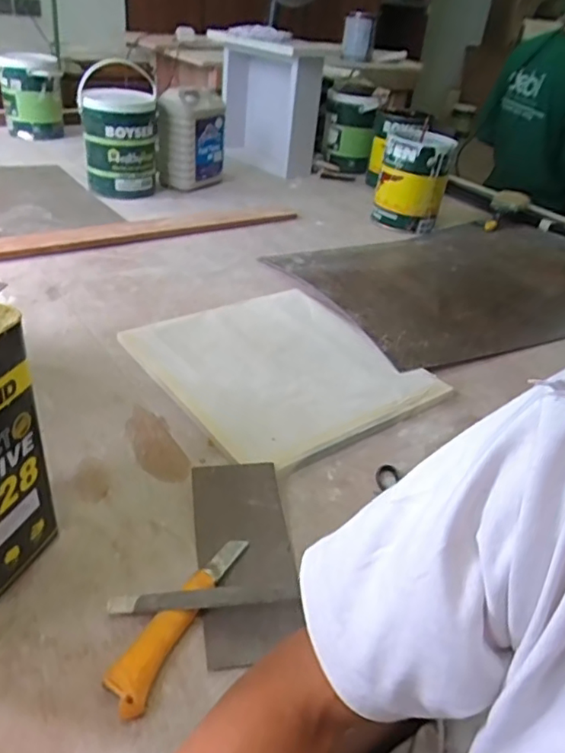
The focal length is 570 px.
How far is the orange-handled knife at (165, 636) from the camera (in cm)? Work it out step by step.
Opposite edges: (233, 540), (121, 719)
True span across the view ≈ 18.3 cm
Apparent span = √((233 - 121)² + (719 - 540)²) = 211 px
Distance = focal length · true span / apparent span = 570 · 18.3 / 211 = 49.4 cm
